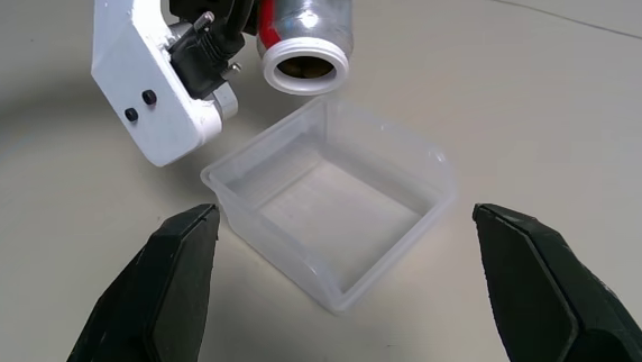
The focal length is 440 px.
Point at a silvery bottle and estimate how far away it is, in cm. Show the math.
Pixel: (308, 16)
Edges: (258, 20), (351, 28)
Apparent size = √((351 - 258)² + (28 - 20)²) = 93 px
Actual size ≈ 5.1 cm
Distance = focal length · actual size / apparent size = 440 · 5.1 / 93 = 24.1 cm
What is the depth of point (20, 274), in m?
0.274
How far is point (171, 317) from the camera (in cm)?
8.6
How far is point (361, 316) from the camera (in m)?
0.233
